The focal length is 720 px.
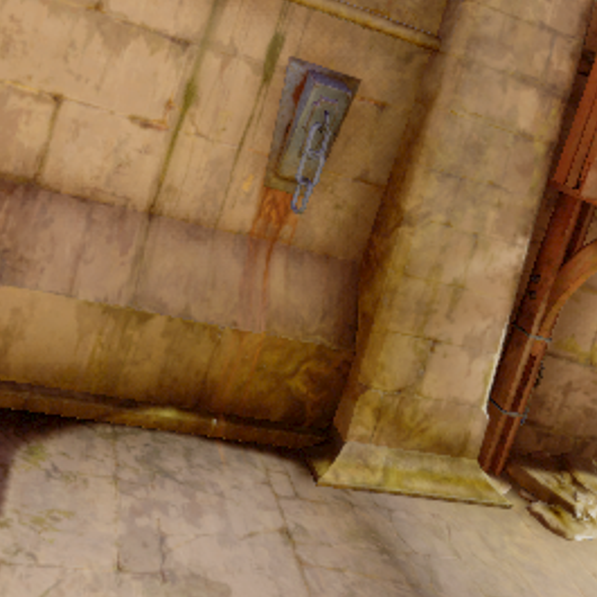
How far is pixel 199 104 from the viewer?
4919 mm

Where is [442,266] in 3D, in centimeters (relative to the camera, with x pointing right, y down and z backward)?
(105, -27, -528)

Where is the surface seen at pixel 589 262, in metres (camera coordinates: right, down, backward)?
(2.16, -0.30, -5.32)

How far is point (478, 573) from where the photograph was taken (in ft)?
15.9

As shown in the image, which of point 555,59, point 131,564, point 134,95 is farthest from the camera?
point 555,59

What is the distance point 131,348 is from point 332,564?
5.97 feet

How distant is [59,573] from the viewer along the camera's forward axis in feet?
12.4

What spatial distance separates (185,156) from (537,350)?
3126mm

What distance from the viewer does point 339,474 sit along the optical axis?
5295 millimetres

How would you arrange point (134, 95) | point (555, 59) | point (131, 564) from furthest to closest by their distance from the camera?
point (555, 59) → point (134, 95) → point (131, 564)

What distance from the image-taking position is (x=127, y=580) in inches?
153

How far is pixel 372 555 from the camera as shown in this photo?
184 inches

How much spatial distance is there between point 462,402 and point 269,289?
168 centimetres

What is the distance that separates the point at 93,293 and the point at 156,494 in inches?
50.7

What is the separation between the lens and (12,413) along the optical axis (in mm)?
4838

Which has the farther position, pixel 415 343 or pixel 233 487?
pixel 415 343

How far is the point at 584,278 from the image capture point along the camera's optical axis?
17.8ft

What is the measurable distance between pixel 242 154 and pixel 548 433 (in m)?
3.54

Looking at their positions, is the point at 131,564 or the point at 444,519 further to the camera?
the point at 444,519

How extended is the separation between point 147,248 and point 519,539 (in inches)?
127

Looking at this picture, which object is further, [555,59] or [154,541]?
[555,59]

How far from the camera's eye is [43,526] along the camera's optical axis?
4.04 m

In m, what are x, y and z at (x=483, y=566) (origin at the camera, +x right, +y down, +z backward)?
(1.16, 1.59, -4.94)
